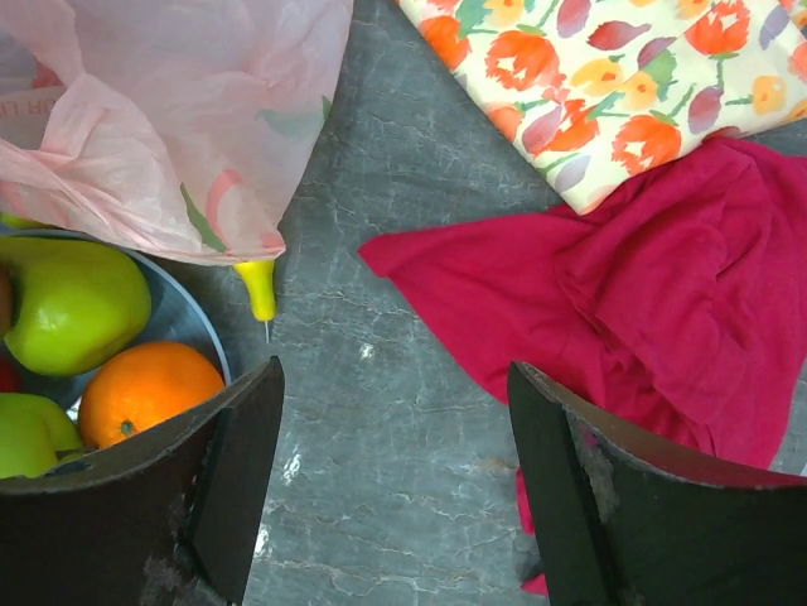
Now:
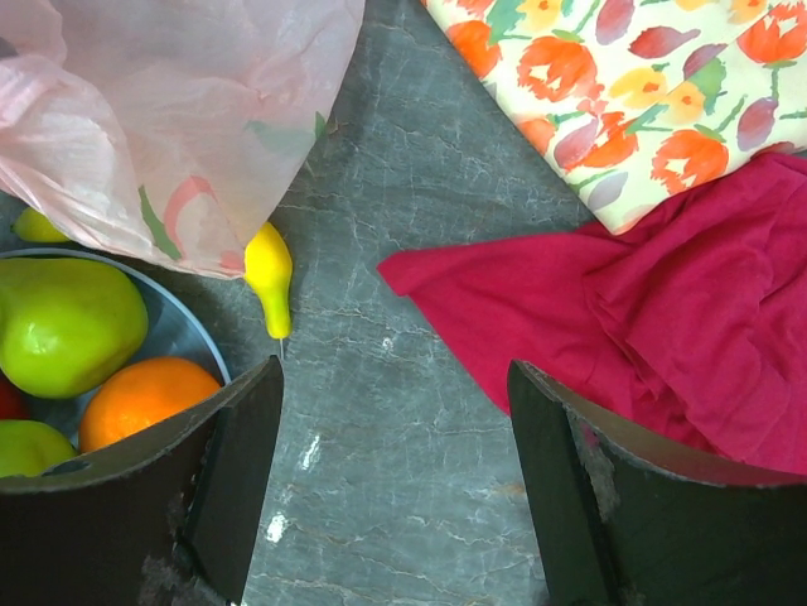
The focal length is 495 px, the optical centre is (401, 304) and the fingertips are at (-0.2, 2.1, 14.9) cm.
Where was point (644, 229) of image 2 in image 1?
[608, 208]
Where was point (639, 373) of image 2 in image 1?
[608, 345]
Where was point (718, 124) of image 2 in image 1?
[670, 109]
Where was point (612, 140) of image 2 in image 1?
[575, 125]
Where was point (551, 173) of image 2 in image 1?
[520, 159]
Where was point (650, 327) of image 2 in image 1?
[616, 302]
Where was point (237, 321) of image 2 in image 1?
[223, 306]
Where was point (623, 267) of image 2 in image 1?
[590, 245]
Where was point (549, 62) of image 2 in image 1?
[514, 54]
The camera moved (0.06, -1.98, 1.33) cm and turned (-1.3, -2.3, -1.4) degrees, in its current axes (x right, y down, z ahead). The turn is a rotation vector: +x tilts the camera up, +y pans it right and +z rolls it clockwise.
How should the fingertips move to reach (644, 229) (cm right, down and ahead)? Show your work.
Match in image 1: (608, 208)
Lens distortion: small
Without the rotation = (608, 208) rotated by (1.3, 2.3, 1.4) degrees = (635, 200)
Disparity in y = 200 − 229 = -29 px
Pixels from centre = 200 − 304 = -104 px
Depth = (focal length × move down − pixels from centre × move ahead) ÷ disparity = (495 × (-1.98) − (-104) × 1.33) ÷ (-29) = (-980.1 − (-138.32)) ÷ (-29) = -841.78 ÷ (-29) = 29.0 cm
Right of the camera ≈ 14.4 cm
Down from the camera ≈ -4.4 cm
Offset = (right, down, depth) − fingertips = (14.4, -4.4, 29.0) − (-0.2, 2.1, 14.9) = (14.6, -6.5, 14.1) cm
Would the fingertips close on that exact spot? no
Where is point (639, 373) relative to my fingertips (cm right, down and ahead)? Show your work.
Match in image 1: (608, 345)
Lens distortion: small
Without the rotation = (608, 345) rotated by (1.3, 2.3, 1.4) degrees = (630, 340)
Disparity in y = 340 − 373 = -33 px
Pixels from centre = 340 − 304 = 36 px
Depth = (focal length × move down − pixels from centre × move ahead) ÷ disparity = (495 × (-1.98) − 36 × 1.33) ÷ (-33) = (-980.1 − 47.88) ÷ (-33) = -1027.98 ÷ (-33) = 31.2 cm
Right of the camera ≈ 15.2 cm
Down from the camera ≈ 4.4 cm
Offset = (right, down, depth) − fingertips = (15.2, 4.4, 31.2) − (-0.2, 2.1, 14.9) = (15.4, 2.3, 16.3) cm
Would the fingertips close on that exact spot? no
